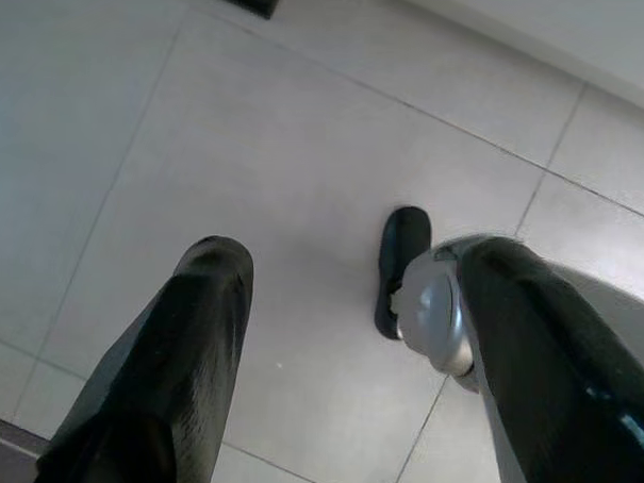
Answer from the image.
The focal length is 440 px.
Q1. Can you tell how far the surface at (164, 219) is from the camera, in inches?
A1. 25.3 in

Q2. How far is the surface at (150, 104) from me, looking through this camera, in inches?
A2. 24.9 in

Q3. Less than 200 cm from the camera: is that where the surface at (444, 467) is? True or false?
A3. True

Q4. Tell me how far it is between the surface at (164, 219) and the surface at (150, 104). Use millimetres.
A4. 168 mm

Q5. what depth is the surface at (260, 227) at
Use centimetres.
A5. 63.7 cm

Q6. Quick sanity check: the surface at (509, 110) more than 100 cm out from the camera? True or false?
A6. False

